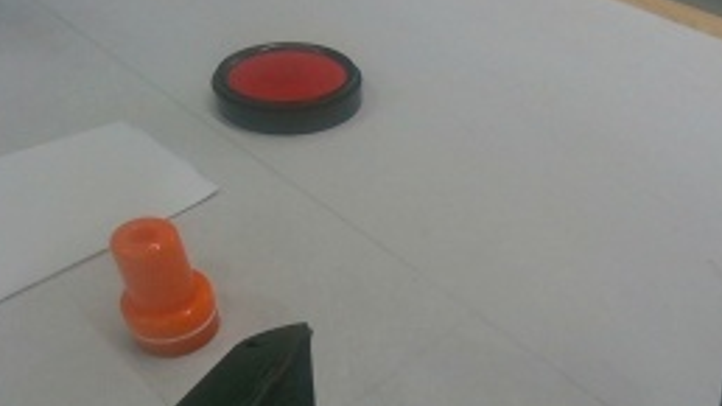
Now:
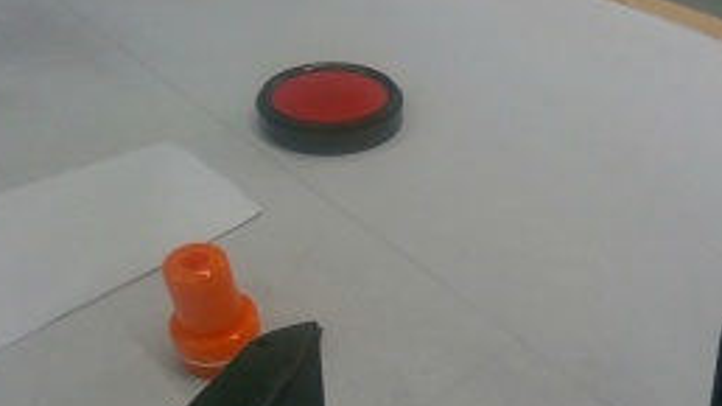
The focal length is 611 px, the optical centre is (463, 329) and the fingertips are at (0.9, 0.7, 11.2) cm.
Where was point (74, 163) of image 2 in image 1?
[22, 143]
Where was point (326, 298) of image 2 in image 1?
[282, 275]
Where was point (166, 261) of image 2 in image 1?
[114, 236]
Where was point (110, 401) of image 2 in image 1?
[60, 380]
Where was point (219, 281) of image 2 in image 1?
[170, 255]
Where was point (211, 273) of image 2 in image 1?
[161, 247]
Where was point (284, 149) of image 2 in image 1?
[240, 129]
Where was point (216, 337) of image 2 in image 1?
[169, 313]
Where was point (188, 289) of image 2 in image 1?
[138, 264]
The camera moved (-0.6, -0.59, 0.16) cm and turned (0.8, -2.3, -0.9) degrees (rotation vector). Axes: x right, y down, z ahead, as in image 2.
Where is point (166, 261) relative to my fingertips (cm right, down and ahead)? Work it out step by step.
Match in image 1: (114, 236)
Lens distortion: small
Without the rotation = (114, 236) rotated by (-0.8, 2.3, 0.9) degrees = (148, 241)
Disparity in y = 241 - 261 = -20 px
Pixels from centre = 241 - 329 = -88 px
Depth = (focal length * move down - pixels from centre * move ahead) / disparity = (611 * (-0.59) - (-88) * 0.16) / (-20) = (-360.49 - (-14.08)) / (-20) = -346.41 / (-20) = 17.3 cm
Right of the camera = (x - centre x) * depth / focal length = (166 - 463) * 17.3 / 611 = -8.4 cm
Down from the camera = (y - centre y) * depth / focal length = (261 - 329) * 17.3 / 611 = -1.9 cm
Offset = (right, down, depth) - fingertips = (-8.4, -1.9, 17.3) - (0.9, 0.7, 11.2) = (-9.3, -2.6, 6.1) cm
Between the fingers? no
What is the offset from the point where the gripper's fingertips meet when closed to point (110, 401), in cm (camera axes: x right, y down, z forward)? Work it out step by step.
Match in image 1: (60, 380)
Lens distortion: small
Without the rotation = (60, 380) rotated by (-0.8, 2.3, 0.9) degrees = (93, 381)
Disparity in y = 381 - 401 = -20 px
Pixels from centre = 381 - 329 = 52 px
Depth = (focal length * move down - pixels from centre * move ahead) / disparity = (611 * (-0.59) - 52 * 0.16) / (-20) = (-360.49 - 8.32) / (-20) = -368.81 / (-20) = 18.4 cm
Right of the camera = (x - centre x) * depth / focal length = (110 - 463) * 18.4 / 611 = -10.6 cm
Down from the camera = (y - centre y) * depth / focal length = (401 - 329) * 18.4 / 611 = 2.2 cm
Offset = (right, down, depth) - fingertips = (-10.6, 2.2, 18.4) - (0.9, 0.7, 11.2) = (-11.5, 1.5, 7.2) cm
Between the fingers? no
